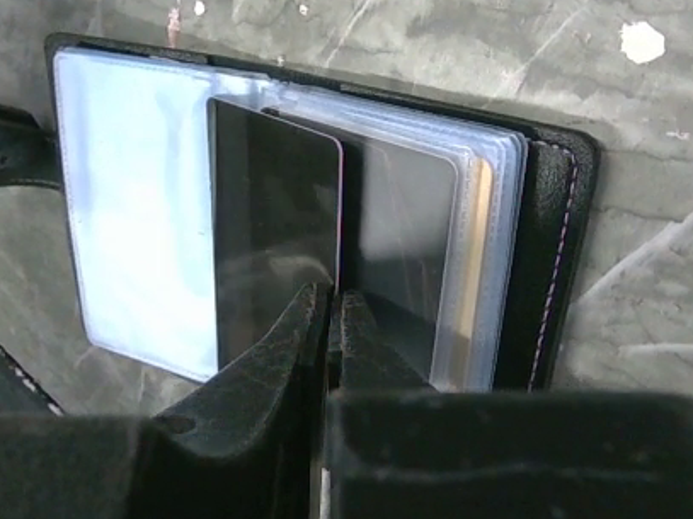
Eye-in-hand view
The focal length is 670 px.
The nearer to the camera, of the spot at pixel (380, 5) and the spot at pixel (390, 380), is the spot at pixel (390, 380).
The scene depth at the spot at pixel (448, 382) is 0.151 m.
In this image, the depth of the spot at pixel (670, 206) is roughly 0.117 m.
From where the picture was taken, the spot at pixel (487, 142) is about 0.126 m away.
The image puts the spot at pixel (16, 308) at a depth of 0.297 m.
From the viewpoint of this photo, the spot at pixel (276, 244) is 0.167 m away.
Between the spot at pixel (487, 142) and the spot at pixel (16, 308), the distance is 0.247 m.
